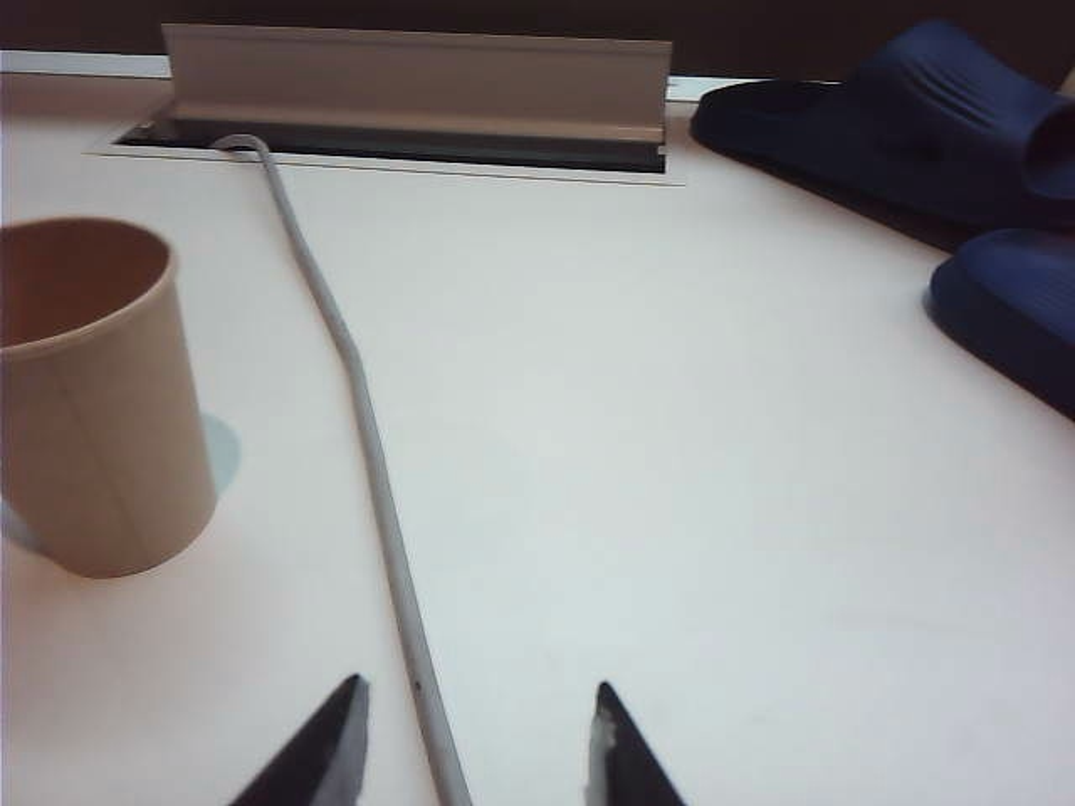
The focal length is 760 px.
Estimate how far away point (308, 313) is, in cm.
36.2
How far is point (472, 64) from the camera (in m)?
0.549
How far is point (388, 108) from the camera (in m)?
0.573
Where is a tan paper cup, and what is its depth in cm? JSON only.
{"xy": [106, 462], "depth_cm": 21.2}
